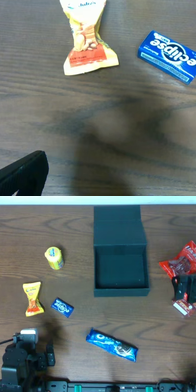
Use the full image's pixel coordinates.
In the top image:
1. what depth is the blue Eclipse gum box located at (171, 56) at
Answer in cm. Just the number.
20.3
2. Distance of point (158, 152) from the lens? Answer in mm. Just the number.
184
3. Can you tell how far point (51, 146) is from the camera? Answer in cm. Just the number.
20.2
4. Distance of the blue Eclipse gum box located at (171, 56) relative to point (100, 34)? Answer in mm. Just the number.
106
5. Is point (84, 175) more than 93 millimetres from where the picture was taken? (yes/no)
yes
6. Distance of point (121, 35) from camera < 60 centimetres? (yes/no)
yes
